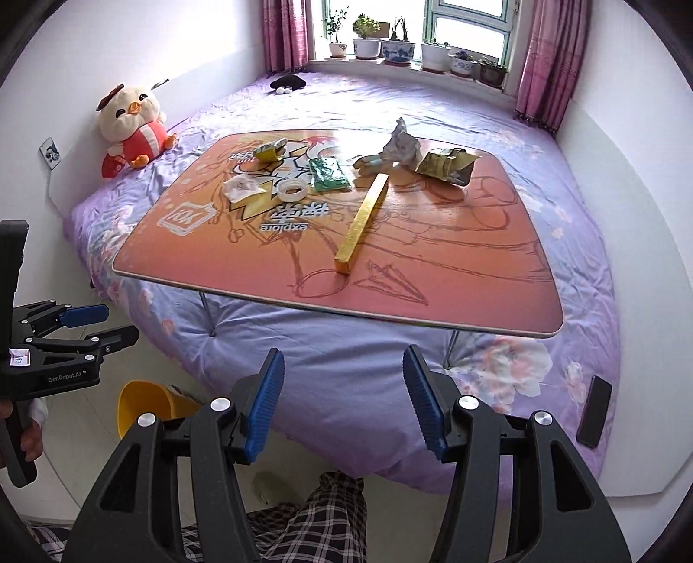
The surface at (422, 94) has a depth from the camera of 1.288 meters.
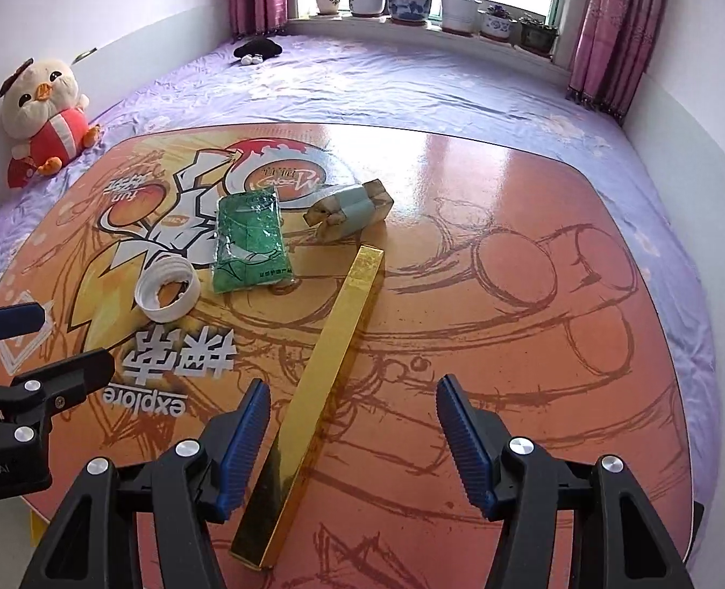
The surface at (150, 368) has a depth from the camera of 0.142 meters.
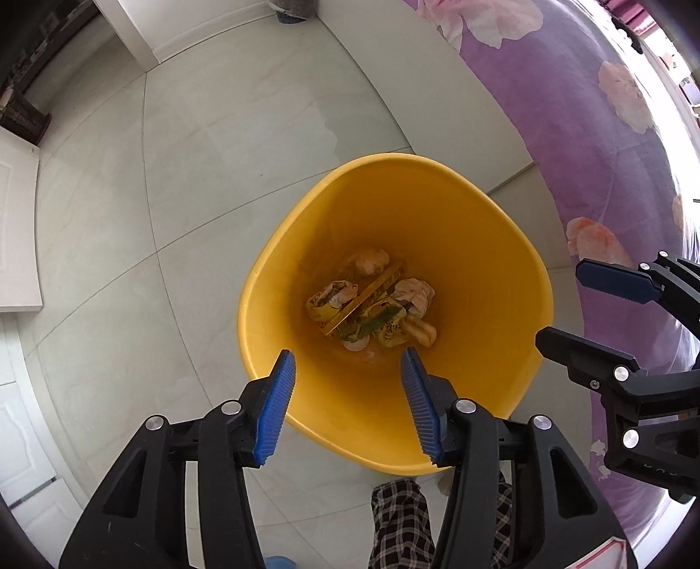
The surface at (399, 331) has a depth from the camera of 0.360 meters.
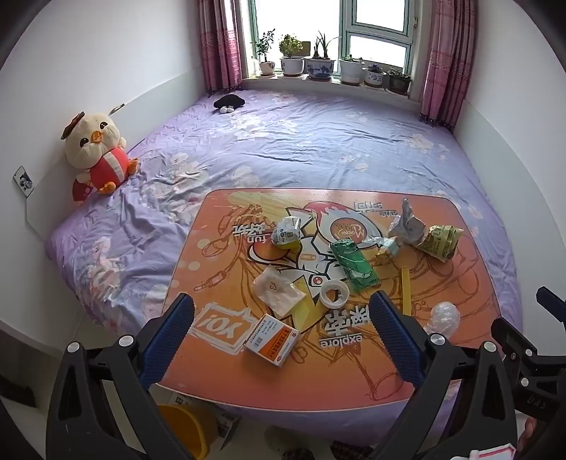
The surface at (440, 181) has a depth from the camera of 0.846 meters.
